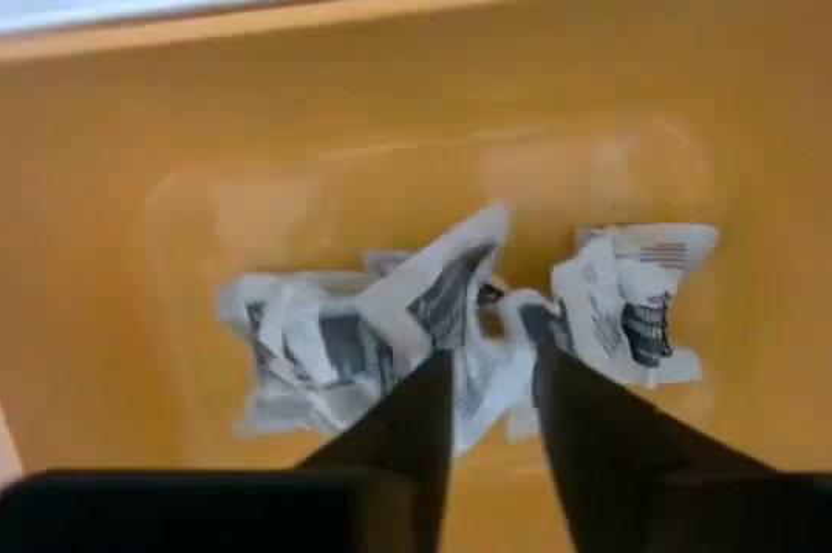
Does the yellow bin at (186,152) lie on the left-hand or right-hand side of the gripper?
left
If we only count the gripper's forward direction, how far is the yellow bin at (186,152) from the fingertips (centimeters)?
about 5.4 centimeters
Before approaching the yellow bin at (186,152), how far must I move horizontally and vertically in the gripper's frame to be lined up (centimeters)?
left 8.7 centimeters, up 4.0 centimeters
